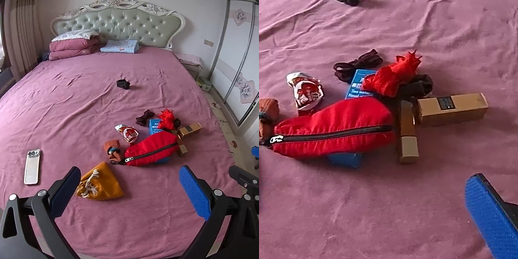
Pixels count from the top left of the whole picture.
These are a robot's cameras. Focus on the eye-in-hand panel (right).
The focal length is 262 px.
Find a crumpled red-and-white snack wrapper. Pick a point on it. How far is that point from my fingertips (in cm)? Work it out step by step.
Where the fingertips would meet: at (362, 176), depth: about 12.9 cm
Crumpled red-and-white snack wrapper: at (306, 92), depth: about 46.8 cm
Ahead = object depth - fingertip depth = 46.8 - 12.9 = 33.9 cm
Right of the fingertips: about -9.9 cm
Down from the fingertips: about -5.8 cm
Distance = sqrt(ahead^2 + right^2 + down^2) = sqrt(33.9^2 + (-9.9)^2 + (-5.8)^2) = 35.8 cm
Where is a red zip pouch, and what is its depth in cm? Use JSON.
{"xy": [335, 130], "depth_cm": 38.0}
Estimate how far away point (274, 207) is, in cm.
35.5
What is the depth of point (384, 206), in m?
0.35
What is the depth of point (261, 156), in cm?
41.1
